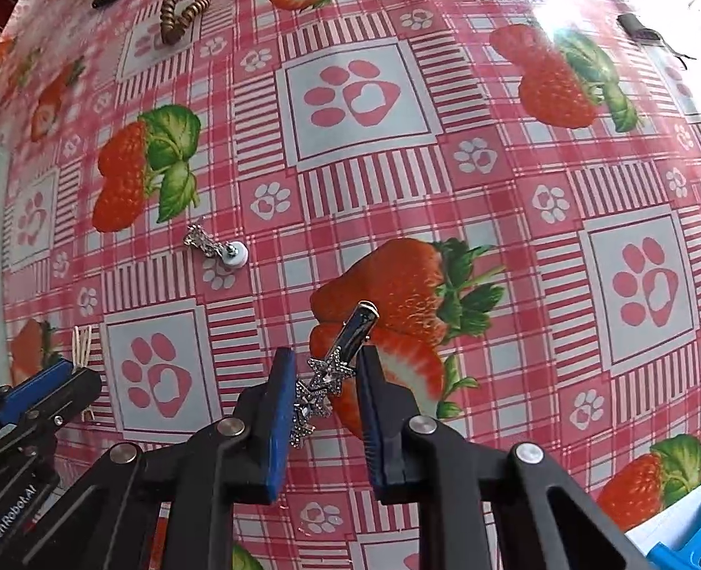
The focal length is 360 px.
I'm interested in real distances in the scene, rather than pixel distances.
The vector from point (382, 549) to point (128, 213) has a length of 22.2 centimetres.
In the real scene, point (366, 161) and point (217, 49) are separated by 13.4 centimetres, point to point.
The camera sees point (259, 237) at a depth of 16.0 centimetres.
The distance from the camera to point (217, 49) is 18.1 centimetres.
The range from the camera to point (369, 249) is 15.1 centimetres.
